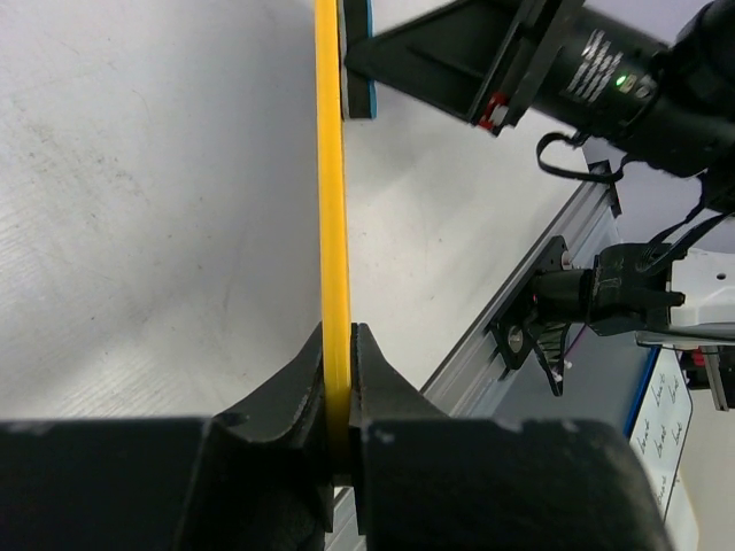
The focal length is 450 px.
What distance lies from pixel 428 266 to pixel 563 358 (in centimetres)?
25.2

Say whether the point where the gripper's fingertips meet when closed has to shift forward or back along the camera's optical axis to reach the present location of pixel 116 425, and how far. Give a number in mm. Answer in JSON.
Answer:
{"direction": "back", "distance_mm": 114}

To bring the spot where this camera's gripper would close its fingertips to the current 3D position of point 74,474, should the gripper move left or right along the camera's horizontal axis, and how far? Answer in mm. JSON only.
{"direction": "left", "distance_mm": 16}

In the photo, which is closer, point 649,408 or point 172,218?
point 172,218

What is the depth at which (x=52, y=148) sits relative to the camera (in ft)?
0.740

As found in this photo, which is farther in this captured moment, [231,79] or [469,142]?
[469,142]

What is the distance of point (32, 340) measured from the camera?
0.216 metres

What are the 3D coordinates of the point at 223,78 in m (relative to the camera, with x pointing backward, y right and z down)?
(-0.291, -0.092, -0.131)

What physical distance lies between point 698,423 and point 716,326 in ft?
2.804

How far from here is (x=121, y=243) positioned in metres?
0.244

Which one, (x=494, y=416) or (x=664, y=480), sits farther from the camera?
(x=664, y=480)

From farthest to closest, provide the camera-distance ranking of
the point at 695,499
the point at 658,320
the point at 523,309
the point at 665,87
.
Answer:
the point at 695,499
the point at 523,309
the point at 658,320
the point at 665,87

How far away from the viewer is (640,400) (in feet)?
2.403

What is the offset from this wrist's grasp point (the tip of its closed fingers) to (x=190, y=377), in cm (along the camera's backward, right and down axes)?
(-11.5, -9.8, 4.0)

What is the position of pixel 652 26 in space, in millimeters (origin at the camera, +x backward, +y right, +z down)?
(-577, 372, -328)

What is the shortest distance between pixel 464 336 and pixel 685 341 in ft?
1.676

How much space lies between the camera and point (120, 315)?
242 millimetres

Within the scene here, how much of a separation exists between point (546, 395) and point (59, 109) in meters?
0.542

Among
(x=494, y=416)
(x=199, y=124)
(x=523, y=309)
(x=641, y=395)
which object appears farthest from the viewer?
(x=641, y=395)

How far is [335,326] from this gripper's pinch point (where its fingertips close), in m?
0.049

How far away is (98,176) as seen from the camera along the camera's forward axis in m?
0.239

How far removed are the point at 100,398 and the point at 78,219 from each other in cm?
9.4

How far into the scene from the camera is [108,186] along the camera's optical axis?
0.242 m

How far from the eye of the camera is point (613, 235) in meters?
0.725

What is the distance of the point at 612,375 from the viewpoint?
682 millimetres

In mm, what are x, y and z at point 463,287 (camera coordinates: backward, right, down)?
(-448, 97, 7)

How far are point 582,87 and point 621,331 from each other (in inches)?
12.08
